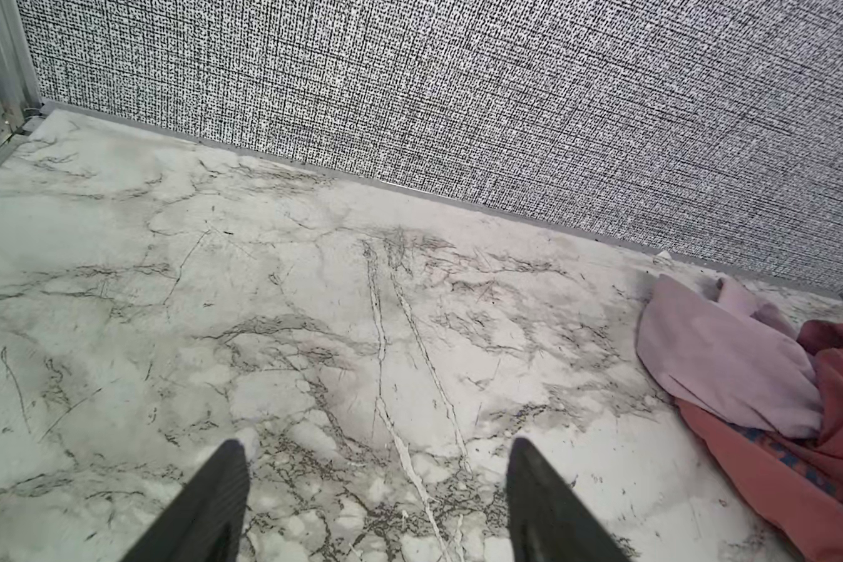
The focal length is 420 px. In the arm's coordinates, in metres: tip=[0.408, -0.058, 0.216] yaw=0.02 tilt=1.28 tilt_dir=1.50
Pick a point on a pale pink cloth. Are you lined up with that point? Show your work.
Pale pink cloth: pixel (717, 363)
Spot straight below the gripper: below the image
Error right in the image ~ 0.374 m
Error up in the image ~ 0.153 m
Image right, in the arm's axes = (cos(yaw), sin(yaw)) = (cos(0.02), sin(0.02)) = (1.000, 0.020)
Image up, in the arm's axes = (-sin(yaw), cos(yaw)) = (-0.020, 1.000)
Move = error right * image right + error up * image up = 0.374 * (1.000, 0.020) + 0.153 * (-0.020, 1.000) = (0.371, 0.160) m
Target = tip + move = (0.408, -0.058) + (0.371, 0.160) = (0.779, 0.102) m
Length of the move = sqrt(0.371**2 + 0.160**2) = 0.404 m
Lined up (within 0.02 m)? 0.404 >= 0.02, so no
